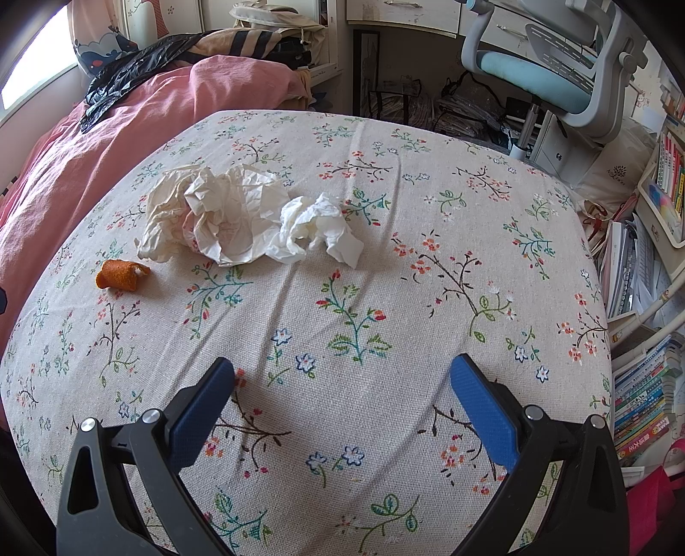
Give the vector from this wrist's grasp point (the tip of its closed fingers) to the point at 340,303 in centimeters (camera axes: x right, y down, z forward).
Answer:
(-0.2, -2.8, 0.3)

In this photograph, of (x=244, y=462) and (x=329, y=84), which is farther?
(x=329, y=84)

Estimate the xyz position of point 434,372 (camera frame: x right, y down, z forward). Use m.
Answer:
(0.042, 0.039, 0.111)

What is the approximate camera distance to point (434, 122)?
1032 mm

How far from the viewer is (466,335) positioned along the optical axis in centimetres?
12.0

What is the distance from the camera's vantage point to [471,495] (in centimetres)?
7.6

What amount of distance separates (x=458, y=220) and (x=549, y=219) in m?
0.098

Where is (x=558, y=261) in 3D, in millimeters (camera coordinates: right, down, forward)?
(158, -19, 144)

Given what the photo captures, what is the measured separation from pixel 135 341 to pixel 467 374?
173 millimetres

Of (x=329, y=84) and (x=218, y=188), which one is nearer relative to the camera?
(x=218, y=188)

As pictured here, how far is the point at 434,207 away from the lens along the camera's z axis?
17.2cm

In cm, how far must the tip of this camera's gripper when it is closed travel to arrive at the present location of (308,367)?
2.2

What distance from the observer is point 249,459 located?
0.293 ft

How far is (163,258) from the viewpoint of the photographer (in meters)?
0.133

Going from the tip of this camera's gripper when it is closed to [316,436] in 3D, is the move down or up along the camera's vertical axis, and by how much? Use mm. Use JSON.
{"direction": "down", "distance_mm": 25}

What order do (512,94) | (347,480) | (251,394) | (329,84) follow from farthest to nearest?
(512,94), (329,84), (251,394), (347,480)

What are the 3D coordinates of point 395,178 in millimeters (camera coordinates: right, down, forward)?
(42, -86, 193)

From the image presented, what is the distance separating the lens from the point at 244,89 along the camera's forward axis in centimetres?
36.3

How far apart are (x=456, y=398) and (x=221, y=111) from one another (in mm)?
445

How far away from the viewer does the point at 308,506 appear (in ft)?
0.257

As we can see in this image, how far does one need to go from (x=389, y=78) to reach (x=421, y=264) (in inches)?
60.97

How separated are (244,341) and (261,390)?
1.03 inches

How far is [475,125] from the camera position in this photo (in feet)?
3.198

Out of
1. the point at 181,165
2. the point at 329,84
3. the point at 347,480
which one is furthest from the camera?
the point at 329,84

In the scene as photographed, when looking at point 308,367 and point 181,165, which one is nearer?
point 308,367

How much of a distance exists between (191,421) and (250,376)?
0.150 feet

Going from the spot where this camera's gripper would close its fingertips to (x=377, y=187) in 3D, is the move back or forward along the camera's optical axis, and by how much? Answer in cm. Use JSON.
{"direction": "forward", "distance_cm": 5.6}
